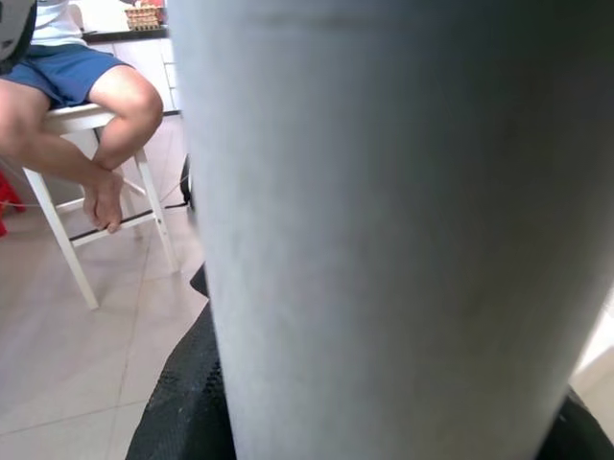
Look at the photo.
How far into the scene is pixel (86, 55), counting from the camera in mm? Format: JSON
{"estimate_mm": 1037}
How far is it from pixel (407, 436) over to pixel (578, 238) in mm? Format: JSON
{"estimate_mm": 36}
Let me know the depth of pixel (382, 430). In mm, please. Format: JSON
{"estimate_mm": 57}
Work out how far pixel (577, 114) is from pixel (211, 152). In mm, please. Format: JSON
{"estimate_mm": 41}
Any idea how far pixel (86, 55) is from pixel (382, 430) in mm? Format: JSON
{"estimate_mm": 1251}
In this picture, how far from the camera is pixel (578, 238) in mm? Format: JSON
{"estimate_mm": 47}
